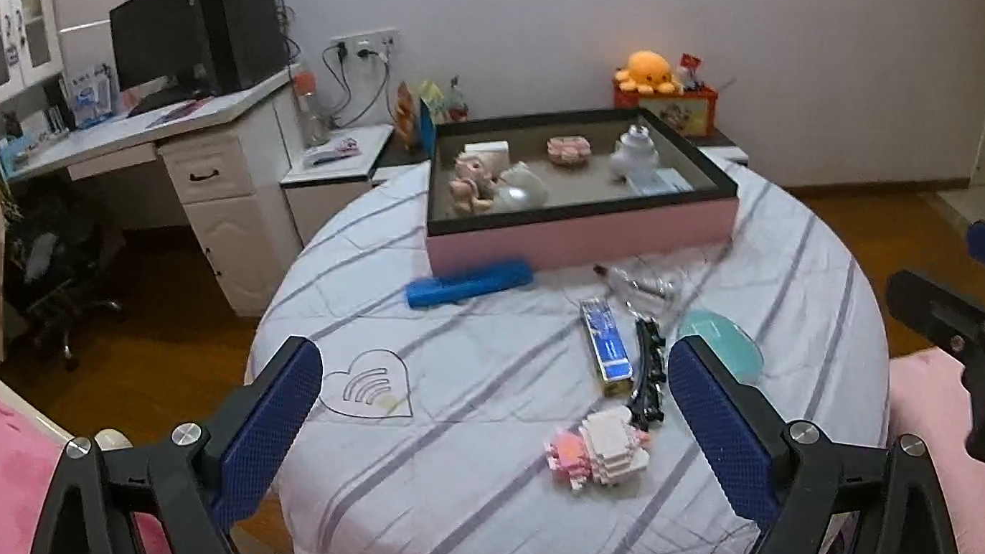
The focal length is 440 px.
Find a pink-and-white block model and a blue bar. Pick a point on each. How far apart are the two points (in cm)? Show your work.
Pink-and-white block model: at (599, 450), depth ≈ 17.4 cm
Blue bar: at (470, 281), depth ≈ 29.9 cm
Difference in the image plane ≈ 8.7 cm
Depth difference = 29.9 − 17.4 = 12.5 cm
Straight-line distance = √(difference in the image plane² + depth difference²) = √(8.7² + 12.5²) = 15.2 cm
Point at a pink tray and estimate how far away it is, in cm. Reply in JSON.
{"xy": [585, 237], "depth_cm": 30.8}
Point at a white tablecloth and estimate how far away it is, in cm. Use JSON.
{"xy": [473, 518], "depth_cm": 16.5}
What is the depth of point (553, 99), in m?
1.28
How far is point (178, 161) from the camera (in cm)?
88.4
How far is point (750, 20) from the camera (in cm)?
109.8
